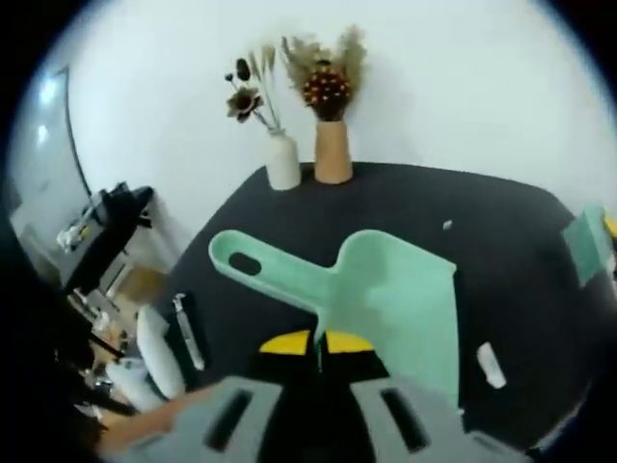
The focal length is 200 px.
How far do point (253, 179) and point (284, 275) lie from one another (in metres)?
0.461

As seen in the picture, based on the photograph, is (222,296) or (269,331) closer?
(269,331)

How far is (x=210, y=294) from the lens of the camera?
0.243m

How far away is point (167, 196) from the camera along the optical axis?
2.483ft

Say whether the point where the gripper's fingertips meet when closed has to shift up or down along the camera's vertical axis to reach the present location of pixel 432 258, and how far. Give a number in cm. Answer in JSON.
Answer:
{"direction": "up", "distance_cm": 2.8}

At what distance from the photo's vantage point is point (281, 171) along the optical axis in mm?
420

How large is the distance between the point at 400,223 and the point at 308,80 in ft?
1.006

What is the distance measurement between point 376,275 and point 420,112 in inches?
19.43

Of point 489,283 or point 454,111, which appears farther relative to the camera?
point 454,111

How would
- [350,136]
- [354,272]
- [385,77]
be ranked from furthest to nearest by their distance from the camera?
[350,136], [385,77], [354,272]

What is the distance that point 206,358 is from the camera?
172mm

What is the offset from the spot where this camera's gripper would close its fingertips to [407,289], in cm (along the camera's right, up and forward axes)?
(7.7, 0.4, 2.9)

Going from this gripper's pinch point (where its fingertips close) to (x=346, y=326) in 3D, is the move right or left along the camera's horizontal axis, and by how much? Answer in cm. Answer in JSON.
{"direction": "right", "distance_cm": 2.2}

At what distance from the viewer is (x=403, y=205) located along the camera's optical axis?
1.168ft

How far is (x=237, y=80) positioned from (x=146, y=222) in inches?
31.27

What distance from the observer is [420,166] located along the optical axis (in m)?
0.505

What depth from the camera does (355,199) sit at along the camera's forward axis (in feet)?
1.274

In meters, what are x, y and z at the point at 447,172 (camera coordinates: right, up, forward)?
(0.368, 0.176, 0.472)

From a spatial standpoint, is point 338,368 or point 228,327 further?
point 228,327

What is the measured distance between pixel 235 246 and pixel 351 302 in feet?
0.287

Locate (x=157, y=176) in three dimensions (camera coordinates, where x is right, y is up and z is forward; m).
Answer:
(-0.740, 0.267, 0.687)

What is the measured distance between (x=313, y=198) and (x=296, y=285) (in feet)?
0.999

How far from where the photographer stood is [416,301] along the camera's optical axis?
5.85 inches

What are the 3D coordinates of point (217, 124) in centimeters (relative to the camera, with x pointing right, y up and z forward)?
(-32.5, 35.1, 52.5)

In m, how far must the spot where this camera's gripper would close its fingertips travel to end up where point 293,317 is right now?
0.101

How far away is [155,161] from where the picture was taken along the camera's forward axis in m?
0.636

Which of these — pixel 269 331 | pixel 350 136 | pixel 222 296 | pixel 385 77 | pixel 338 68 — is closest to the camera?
pixel 269 331
